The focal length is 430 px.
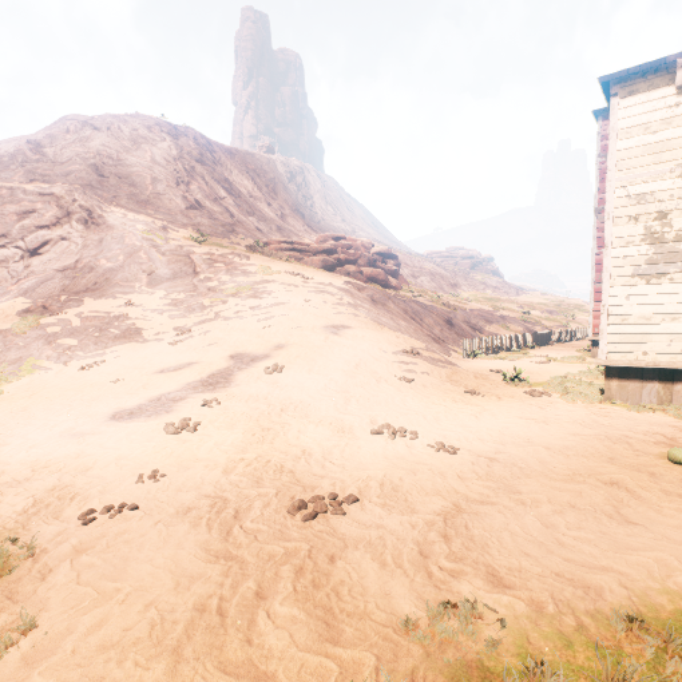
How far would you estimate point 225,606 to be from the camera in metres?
3.00

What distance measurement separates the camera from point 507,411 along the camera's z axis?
913cm

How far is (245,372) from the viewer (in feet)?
39.5

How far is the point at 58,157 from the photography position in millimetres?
37931

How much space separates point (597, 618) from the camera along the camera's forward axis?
2.65 m

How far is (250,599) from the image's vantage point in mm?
3026

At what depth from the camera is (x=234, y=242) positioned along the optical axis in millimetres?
33302

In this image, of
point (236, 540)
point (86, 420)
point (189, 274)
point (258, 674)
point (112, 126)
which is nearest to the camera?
point (258, 674)

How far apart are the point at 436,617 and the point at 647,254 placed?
31.1ft

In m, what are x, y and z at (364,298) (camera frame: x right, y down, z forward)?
(1.31, -2.15, 22.94)

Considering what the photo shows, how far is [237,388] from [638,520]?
8663 mm

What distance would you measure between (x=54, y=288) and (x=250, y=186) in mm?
40257

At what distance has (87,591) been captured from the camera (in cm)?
322

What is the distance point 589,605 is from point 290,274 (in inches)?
844

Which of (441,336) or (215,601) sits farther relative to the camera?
(441,336)

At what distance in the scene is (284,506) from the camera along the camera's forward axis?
4593 millimetres

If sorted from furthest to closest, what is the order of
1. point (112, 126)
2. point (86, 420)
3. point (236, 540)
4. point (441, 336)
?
point (112, 126) > point (441, 336) > point (86, 420) > point (236, 540)

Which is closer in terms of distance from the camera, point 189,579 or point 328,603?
point 328,603

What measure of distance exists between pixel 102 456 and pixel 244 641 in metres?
5.04

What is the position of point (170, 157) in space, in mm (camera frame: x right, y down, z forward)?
(-15785, -16982, 42939)

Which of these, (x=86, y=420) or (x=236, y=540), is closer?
(x=236, y=540)

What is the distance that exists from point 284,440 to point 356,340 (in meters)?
8.19

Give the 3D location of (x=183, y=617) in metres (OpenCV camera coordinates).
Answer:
(-1.07, 1.90, 2.87)
